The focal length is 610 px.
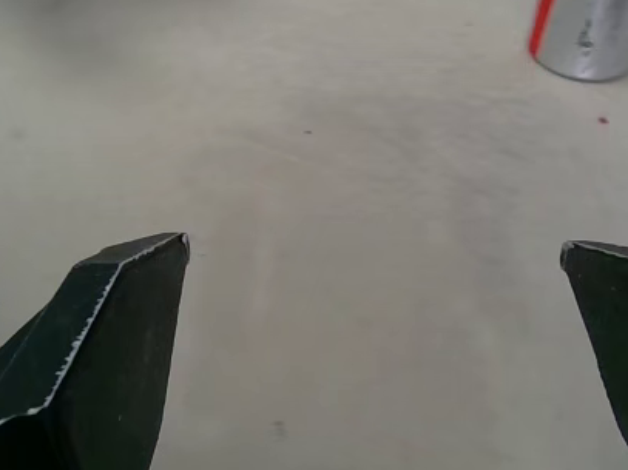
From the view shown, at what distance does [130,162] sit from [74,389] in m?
0.173

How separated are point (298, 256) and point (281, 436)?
60 mm

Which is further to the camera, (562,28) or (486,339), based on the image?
(562,28)

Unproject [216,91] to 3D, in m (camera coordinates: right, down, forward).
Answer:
(-0.041, -0.060, 0.253)

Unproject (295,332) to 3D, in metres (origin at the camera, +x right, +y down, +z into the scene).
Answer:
(-0.005, 0.028, 0.180)

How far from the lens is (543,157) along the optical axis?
0.757 feet

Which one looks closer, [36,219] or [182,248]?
[182,248]

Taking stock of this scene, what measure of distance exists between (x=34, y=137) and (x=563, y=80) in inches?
8.75

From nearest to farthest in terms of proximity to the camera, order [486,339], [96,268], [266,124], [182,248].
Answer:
1. [96,268]
2. [182,248]
3. [486,339]
4. [266,124]

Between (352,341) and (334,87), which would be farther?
(334,87)

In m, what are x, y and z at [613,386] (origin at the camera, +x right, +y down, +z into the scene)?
(0.044, 0.022, 0.090)

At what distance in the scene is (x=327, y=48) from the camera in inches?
10.73

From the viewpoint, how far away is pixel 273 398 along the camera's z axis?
16.6 cm

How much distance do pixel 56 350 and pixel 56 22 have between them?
264 millimetres

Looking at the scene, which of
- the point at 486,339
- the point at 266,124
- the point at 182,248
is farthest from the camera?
the point at 266,124

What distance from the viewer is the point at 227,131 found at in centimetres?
23.7

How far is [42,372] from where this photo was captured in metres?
0.063

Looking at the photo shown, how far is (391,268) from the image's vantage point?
195 millimetres

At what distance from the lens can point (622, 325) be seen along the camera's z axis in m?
0.087

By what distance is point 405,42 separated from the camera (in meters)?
0.278

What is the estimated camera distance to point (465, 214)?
8.29 inches

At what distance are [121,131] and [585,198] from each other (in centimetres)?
17.7

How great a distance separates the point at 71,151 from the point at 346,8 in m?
0.149
